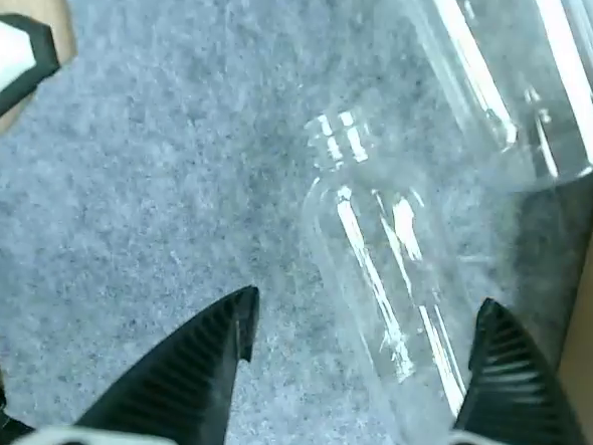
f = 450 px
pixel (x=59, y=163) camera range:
0.152 m.
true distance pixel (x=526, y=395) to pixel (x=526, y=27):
0.114 m.
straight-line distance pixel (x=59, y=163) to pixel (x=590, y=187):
0.183 m.
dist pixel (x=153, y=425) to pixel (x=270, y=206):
0.089 m.
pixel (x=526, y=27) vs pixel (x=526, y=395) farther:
Pixel (x=526, y=27).
